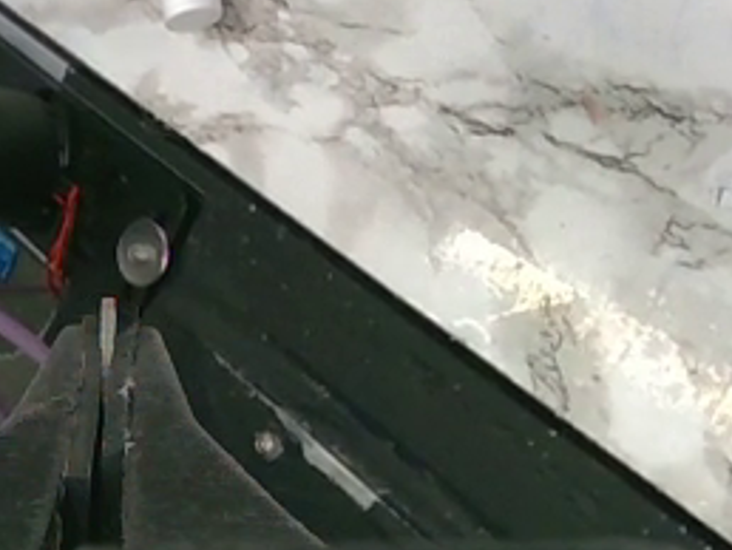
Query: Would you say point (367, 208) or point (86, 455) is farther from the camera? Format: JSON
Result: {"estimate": "point (367, 208)"}
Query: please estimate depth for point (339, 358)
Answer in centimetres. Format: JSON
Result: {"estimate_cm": 43.2}
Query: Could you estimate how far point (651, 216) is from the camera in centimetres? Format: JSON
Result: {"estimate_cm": 36.9}
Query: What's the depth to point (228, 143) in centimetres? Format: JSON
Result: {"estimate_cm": 46.3}
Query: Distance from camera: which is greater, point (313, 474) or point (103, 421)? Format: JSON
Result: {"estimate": "point (313, 474)"}
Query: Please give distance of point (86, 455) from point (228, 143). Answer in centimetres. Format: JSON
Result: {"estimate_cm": 37.1}
